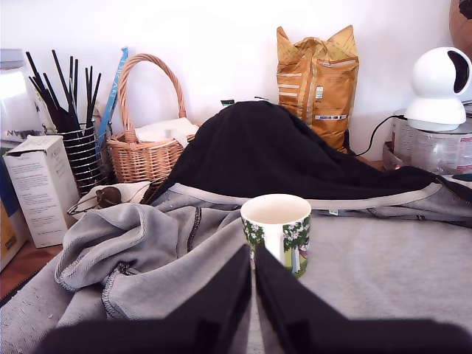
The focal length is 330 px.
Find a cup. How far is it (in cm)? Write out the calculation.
Pixel: (277, 229)
Edges: (244, 231), (308, 237)
Size in pixels = sqrt((308 - 244)**2 + (237 - 231)**2) = 64 px
Physical size ~ 7.1 cm
Depth = focal length * physical size / size in pixels = 330 * 7.1 / 64 = 36.6 cm
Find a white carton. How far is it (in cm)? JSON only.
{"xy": [41, 189], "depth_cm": 46.4}
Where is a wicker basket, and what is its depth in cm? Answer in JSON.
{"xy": [147, 152], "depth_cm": 60.3}
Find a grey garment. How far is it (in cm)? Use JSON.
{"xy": [133, 250], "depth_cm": 38.8}
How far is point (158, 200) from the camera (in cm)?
53.8
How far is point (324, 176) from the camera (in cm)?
54.8
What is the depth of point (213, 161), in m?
0.557
